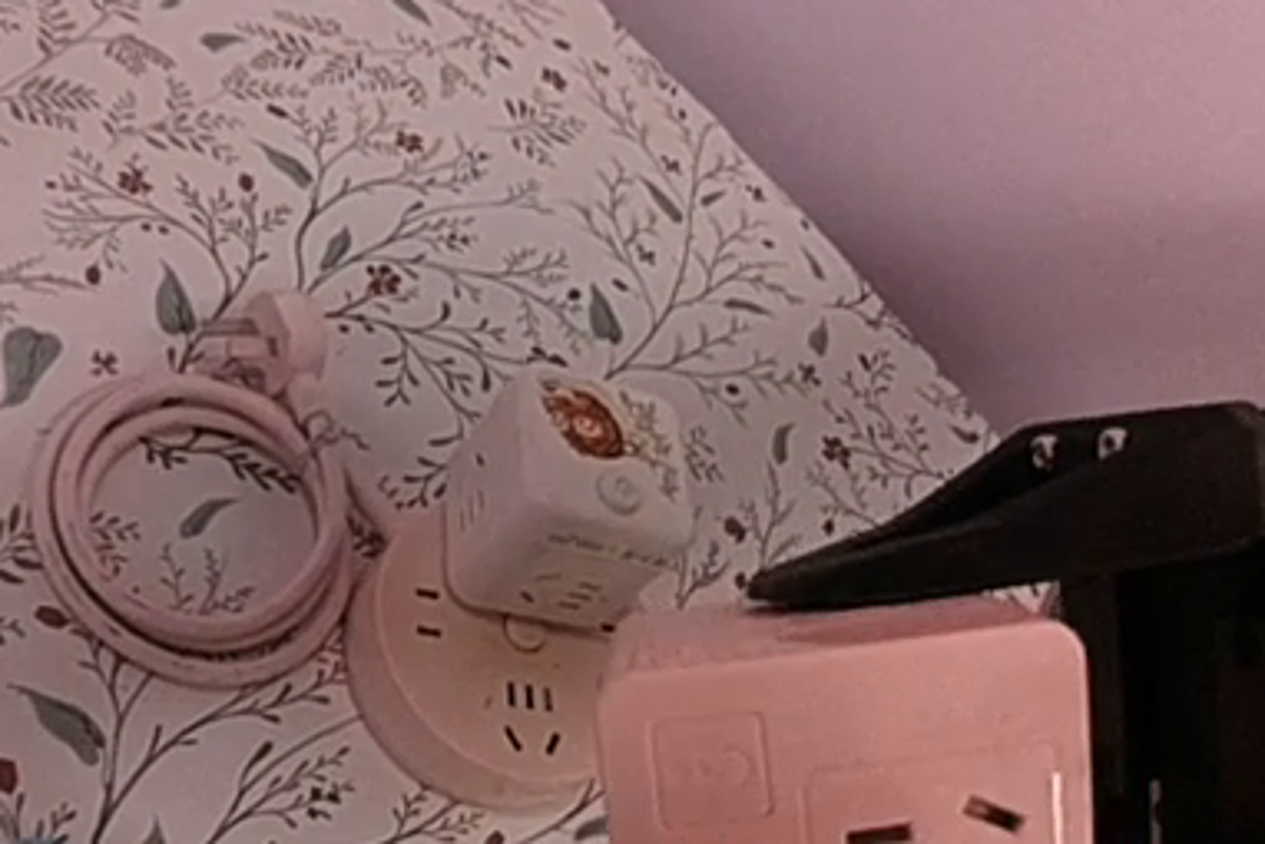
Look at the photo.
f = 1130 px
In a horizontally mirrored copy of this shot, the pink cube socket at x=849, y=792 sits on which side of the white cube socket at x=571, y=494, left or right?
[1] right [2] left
2
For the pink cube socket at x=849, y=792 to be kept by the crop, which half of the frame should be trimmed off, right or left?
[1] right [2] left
2
